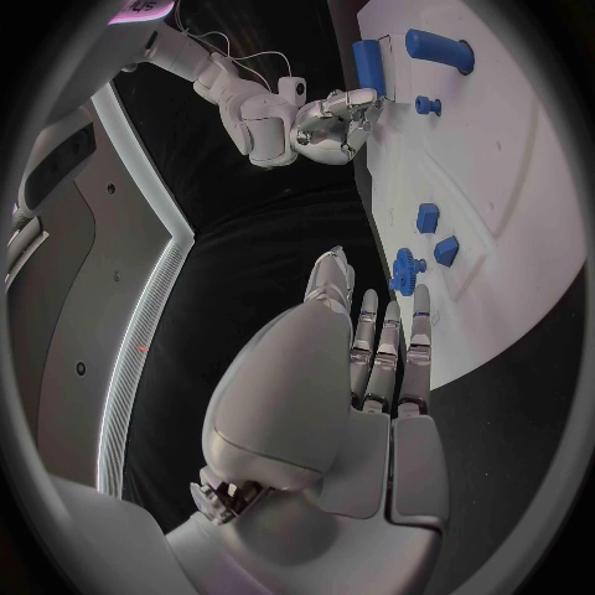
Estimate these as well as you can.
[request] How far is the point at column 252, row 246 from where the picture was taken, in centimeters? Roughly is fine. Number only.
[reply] 110
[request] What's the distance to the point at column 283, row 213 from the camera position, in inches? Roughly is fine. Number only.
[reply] 46
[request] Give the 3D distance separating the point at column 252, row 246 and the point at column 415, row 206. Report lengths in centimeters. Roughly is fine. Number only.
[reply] 106
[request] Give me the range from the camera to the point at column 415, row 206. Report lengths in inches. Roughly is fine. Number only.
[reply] 6
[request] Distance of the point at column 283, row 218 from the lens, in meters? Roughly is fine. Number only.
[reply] 1.13
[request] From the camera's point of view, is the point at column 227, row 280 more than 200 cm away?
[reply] nope
